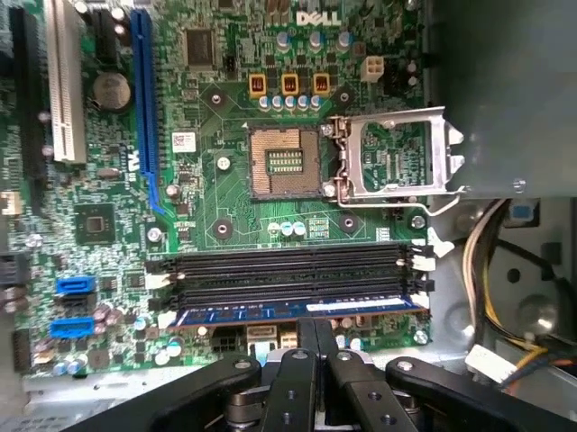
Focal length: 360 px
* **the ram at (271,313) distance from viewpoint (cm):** 19
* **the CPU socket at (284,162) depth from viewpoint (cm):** 21
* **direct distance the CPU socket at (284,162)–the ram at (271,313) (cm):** 9
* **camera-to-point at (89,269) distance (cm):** 20
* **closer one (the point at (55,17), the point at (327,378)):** point at (327,378)
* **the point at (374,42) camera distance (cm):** 21
